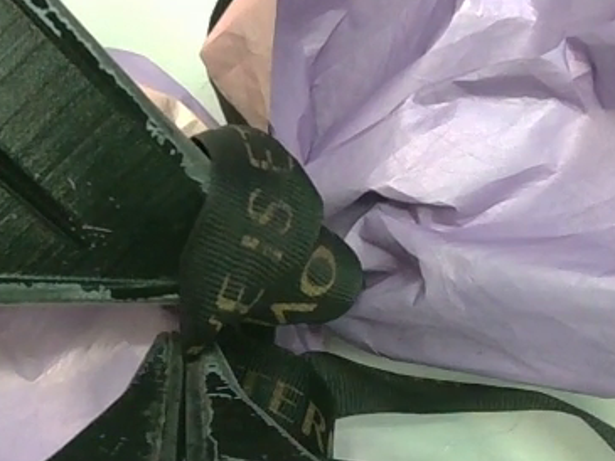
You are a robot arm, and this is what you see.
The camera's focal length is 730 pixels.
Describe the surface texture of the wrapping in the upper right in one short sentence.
It is crumpled, with many creases and folds.
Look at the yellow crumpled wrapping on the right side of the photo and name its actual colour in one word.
Purple
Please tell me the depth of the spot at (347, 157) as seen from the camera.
approx. 6.1 inches
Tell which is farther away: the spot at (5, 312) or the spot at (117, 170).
the spot at (5, 312)
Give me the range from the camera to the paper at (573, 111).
approx. 5.8 inches
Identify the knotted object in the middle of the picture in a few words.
A dark ribbon with lettering
